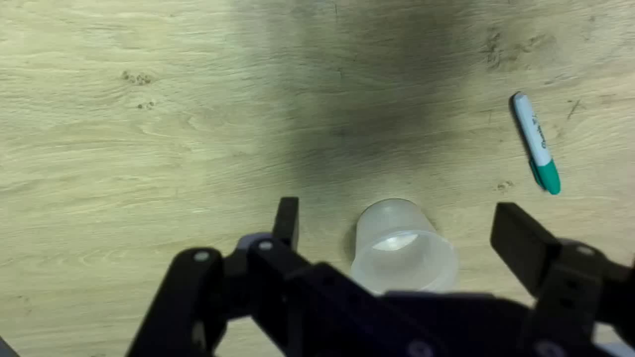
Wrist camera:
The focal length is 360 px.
how much farther the bowl @ column 404, row 253 is than the wooden table @ column 148, row 168 - 8.1 cm
viewer distance to the marker @ column 537, row 141 - 36.8 cm
depth difference (the spot at column 311, row 207 farther than the spot at column 363, row 292) - 33.6 cm
which farther the spot at column 587, row 32 vs the spot at column 98, row 211 - the spot at column 98, row 211
straight-line distance the marker @ column 537, row 141 to the spot at column 525, row 198 - 9.4 cm
depth of the spot at column 111, row 43 - 31.5 cm
estimated 3D distance, the bowl @ column 404, row 253 to the wooden table @ column 148, row 168 - 31.6 cm
the spot at column 525, row 198 distance from lens - 43.5 cm
